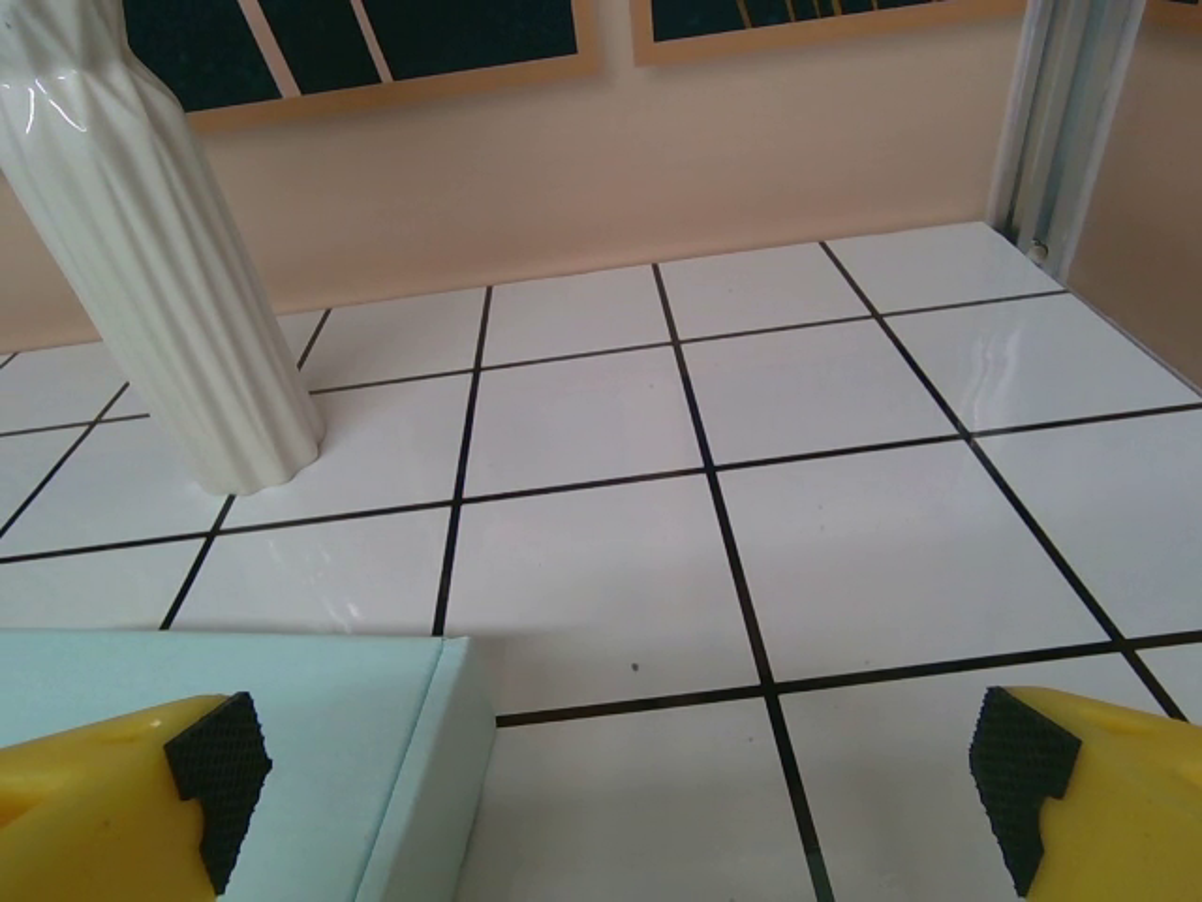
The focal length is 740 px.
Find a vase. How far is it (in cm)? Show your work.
Position in the image: (169, 282)
Edge pixels: (69, 283), (222, 196)
Apparent span = sqrt((222 - 69)**2 + (283 - 196)**2) = 176 px
True span ~ 5.9 cm
Distance from the camera = focal length * true span / apparent span = 740 * 5.9 / 176 = 24.8 cm
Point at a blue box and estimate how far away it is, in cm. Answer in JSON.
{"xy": [282, 733], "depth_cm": 16.7}
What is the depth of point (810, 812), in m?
0.18
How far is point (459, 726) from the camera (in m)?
0.18
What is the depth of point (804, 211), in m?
0.47
